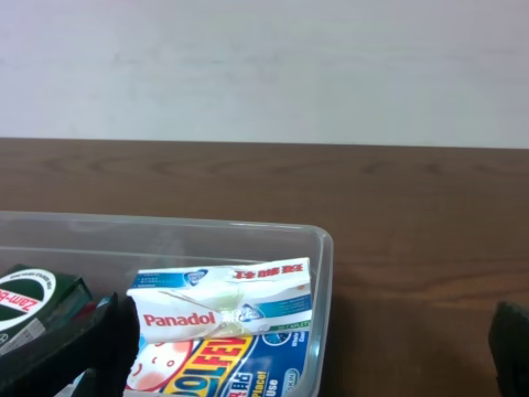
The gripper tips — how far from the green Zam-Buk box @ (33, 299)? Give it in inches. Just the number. 9.4
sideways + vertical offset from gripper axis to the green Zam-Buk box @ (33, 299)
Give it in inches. left: 7.4, then down: 3.5
